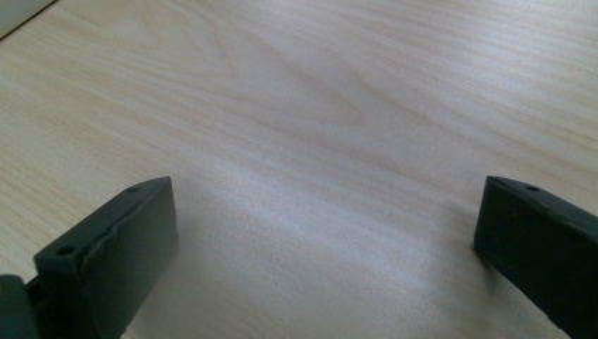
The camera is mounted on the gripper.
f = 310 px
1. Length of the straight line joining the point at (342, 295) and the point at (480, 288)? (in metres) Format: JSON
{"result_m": 0.049}
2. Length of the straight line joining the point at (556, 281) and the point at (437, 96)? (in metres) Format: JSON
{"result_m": 0.095}
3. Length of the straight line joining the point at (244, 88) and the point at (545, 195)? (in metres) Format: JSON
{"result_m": 0.122}
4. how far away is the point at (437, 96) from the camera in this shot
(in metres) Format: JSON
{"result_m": 0.142}
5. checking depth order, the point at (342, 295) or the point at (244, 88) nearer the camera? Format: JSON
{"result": "point at (342, 295)"}
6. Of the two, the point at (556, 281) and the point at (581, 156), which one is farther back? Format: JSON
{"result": "point at (581, 156)"}
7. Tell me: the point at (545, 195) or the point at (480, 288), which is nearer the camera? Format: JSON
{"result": "point at (545, 195)"}
